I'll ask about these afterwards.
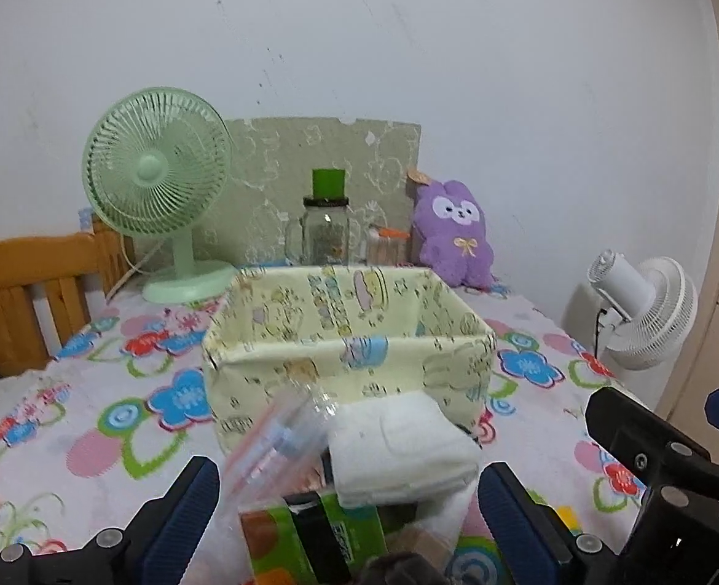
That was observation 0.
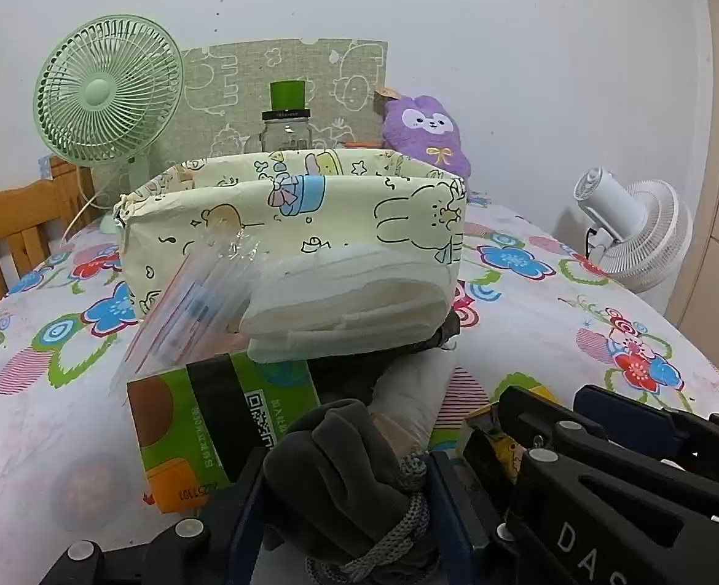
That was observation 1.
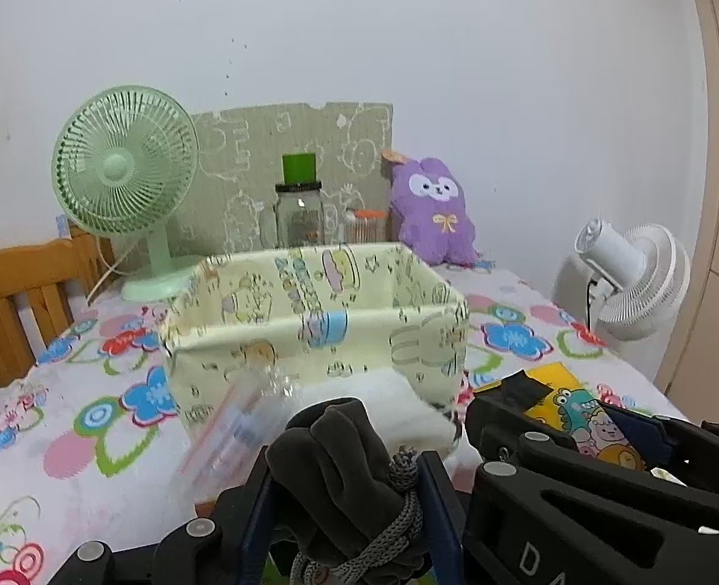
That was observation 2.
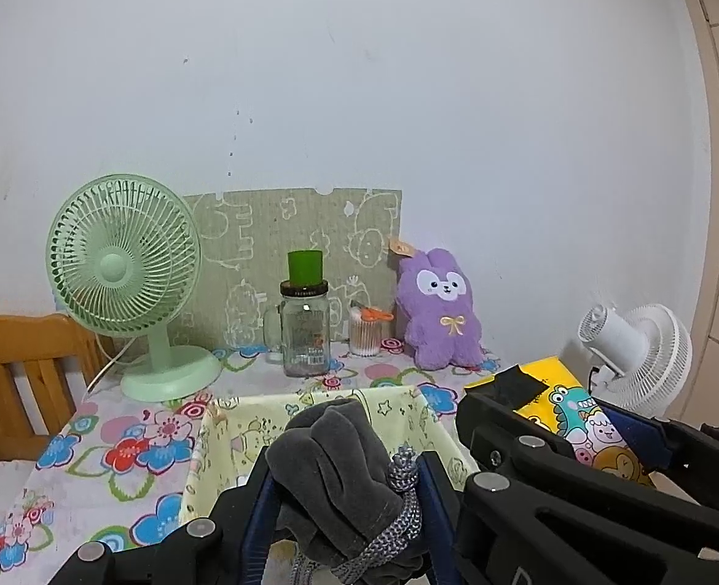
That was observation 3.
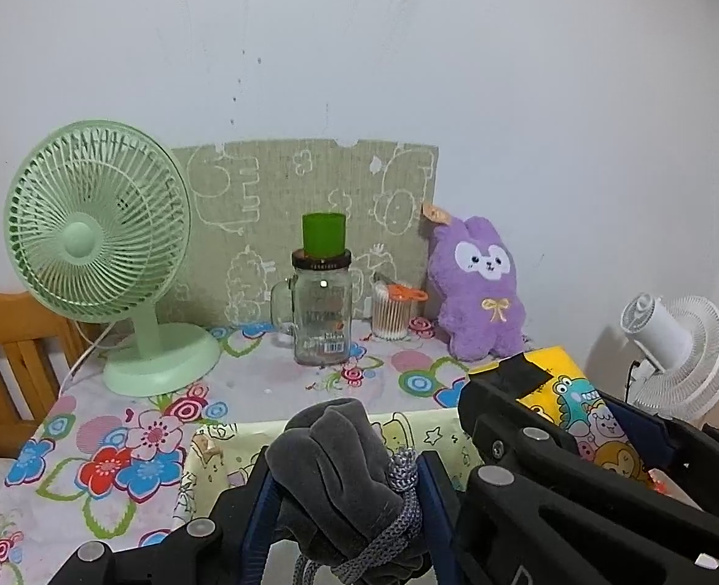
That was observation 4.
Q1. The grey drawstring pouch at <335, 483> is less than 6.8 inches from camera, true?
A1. Yes

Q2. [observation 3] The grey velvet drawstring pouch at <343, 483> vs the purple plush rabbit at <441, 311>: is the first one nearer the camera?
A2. Yes

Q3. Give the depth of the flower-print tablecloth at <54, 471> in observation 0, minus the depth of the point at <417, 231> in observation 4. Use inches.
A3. -15.1 inches

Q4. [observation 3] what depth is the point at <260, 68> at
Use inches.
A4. 22.1 inches

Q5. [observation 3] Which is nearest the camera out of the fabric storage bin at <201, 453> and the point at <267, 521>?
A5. The point at <267, 521>

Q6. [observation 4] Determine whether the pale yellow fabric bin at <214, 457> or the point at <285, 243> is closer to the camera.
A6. The pale yellow fabric bin at <214, 457>

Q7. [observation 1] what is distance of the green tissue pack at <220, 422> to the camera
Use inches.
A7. 4.9 inches

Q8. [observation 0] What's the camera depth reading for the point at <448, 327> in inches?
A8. 12.3 inches

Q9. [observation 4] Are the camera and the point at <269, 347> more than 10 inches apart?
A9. Yes

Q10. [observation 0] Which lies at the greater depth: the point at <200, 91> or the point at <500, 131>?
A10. The point at <500, 131>

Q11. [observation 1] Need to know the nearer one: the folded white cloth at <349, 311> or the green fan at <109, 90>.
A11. The folded white cloth

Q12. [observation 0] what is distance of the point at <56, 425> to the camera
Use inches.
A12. 10.0 inches

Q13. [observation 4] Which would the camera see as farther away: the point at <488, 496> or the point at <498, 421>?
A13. The point at <498, 421>

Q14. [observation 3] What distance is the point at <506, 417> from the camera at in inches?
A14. 4.0 inches

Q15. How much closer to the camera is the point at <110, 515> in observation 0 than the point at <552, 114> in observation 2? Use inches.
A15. 20.8 inches

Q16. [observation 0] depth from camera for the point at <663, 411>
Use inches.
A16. 40.3 inches

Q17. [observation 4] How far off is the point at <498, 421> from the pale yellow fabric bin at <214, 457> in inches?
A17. 7.4 inches

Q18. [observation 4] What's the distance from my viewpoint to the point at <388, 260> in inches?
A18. 23.5 inches

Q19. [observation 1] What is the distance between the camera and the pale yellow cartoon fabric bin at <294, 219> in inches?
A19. 7.5 inches

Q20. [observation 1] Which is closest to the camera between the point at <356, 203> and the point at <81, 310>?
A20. The point at <356, 203>

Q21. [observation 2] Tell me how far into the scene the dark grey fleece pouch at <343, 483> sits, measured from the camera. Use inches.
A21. 3.4 inches

